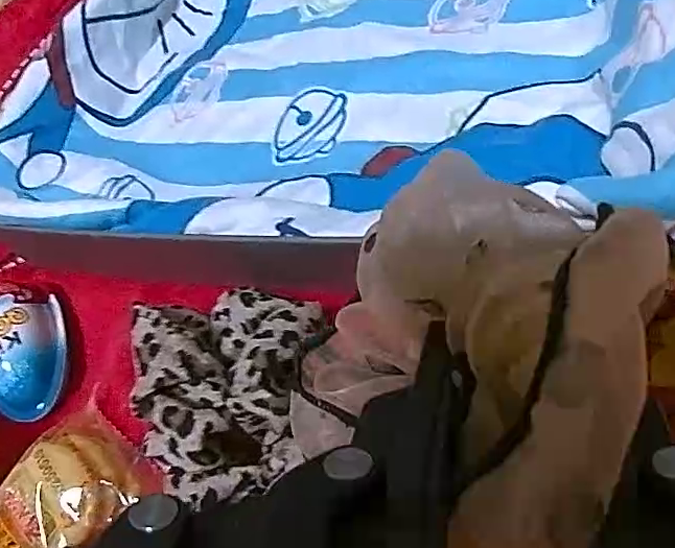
**Question:** checking depth order, the surface at (100,350) or the stocking @ (520,342) nearer the camera? Reply in plain English.
**Answer:** The stocking @ (520,342) is closer.

**Question:** The surface at (65,275) vs the surface at (618,275), which is nearer the lens? Reply in plain English.
**Answer:** The surface at (618,275) sits closer.

**Question:** The surface at (620,351) or the surface at (78,110), which one's closer? Reply in plain English.
**Answer:** That would be the surface at (620,351).

**Question:** How far away from the viewer does the surface at (251,24) sit? No need to be exact. Reply in plain English.
**Answer:** Estimated at 0.33 m.

**Question:** How far does the camera sit from the surface at (584,166)? No need to be exact. Reply in plain English.
**Answer:** It's about 0.19 m away.

**Question:** From the surface at (618,275), how far is the surface at (584,166)? No need to be exact. Reply in plain English.
**Answer:** 0.10 m

